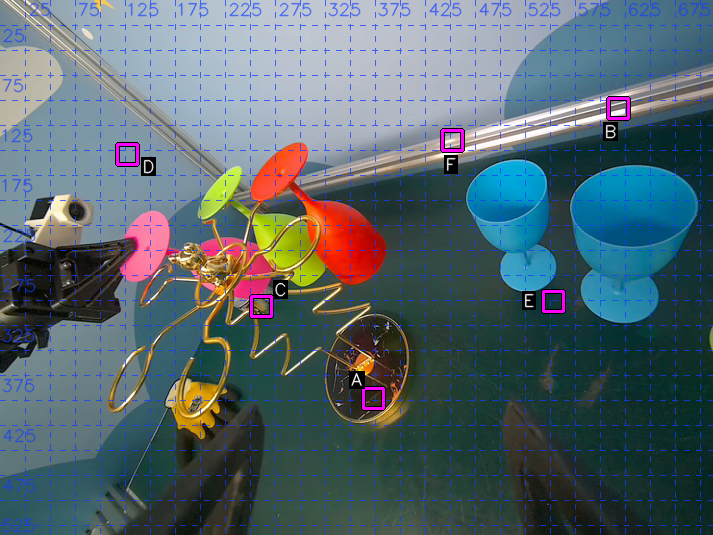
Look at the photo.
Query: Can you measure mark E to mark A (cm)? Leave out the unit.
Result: 28
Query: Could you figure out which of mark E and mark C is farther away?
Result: mark C
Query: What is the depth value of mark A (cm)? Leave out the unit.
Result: 46
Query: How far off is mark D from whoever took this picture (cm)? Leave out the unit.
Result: 75
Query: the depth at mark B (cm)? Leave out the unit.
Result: 39
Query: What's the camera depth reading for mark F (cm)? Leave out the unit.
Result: 53
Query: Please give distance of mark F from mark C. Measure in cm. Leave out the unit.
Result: 53
